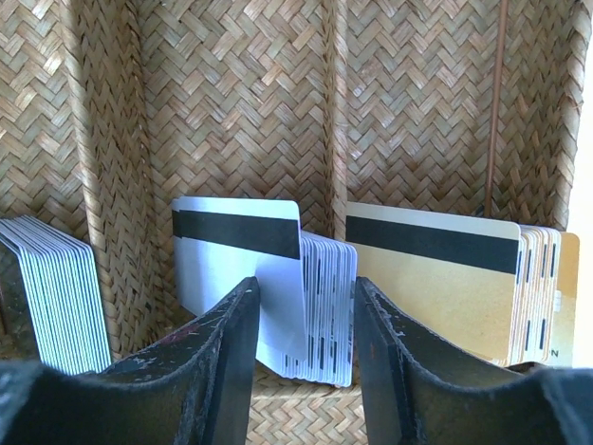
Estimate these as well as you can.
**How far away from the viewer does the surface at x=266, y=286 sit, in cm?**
The camera is 14.5 cm from the surface at x=266, y=286.

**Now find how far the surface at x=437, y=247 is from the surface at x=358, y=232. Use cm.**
Around 3.7 cm.

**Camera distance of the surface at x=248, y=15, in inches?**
7.2 in.

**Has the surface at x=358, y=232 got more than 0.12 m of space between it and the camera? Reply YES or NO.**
YES

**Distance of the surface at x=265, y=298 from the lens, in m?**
About 0.146 m from the camera.

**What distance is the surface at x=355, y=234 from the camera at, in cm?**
Estimated at 18.3 cm.

